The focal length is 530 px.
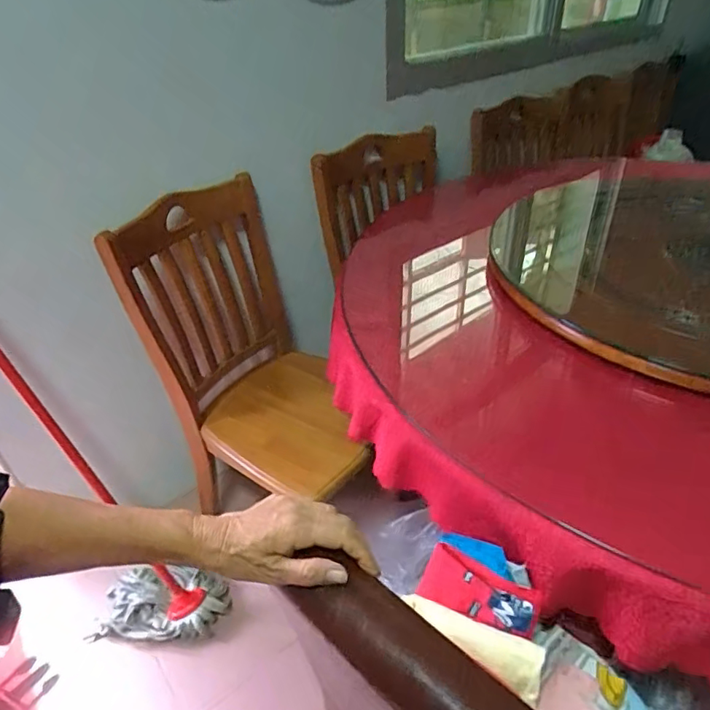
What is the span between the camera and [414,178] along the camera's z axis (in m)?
1.431

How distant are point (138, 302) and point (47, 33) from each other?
741mm

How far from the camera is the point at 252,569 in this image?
40.9cm

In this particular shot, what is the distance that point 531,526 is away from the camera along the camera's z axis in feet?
2.020

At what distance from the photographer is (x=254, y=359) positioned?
4.426 ft

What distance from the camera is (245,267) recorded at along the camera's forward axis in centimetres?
128.5

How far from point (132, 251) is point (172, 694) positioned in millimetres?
916

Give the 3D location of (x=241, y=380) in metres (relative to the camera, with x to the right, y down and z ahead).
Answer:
(-0.275, 0.061, 1.277)

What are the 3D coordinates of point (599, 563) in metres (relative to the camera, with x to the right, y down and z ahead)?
(0.265, 0.226, 0.570)

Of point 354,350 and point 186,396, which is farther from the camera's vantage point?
point 186,396

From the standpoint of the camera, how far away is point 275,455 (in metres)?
1.085

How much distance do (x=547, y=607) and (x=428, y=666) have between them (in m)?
0.309

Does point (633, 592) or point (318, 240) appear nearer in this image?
point (633, 592)

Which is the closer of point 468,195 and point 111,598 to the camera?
point 111,598

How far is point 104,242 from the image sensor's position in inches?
36.82

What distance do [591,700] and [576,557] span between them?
15.8 centimetres

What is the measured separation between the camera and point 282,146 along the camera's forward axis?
144.5 cm

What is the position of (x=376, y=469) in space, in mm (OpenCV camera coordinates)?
(34, 179, 825)

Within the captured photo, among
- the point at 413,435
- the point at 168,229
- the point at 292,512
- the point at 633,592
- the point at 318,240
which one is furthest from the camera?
the point at 318,240

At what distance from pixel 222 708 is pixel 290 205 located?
1220mm

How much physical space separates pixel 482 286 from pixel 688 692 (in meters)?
1.800

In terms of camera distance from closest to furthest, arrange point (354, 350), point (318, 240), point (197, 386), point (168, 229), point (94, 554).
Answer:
1. point (94, 554)
2. point (354, 350)
3. point (168, 229)
4. point (197, 386)
5. point (318, 240)

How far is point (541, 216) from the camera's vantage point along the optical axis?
2348mm
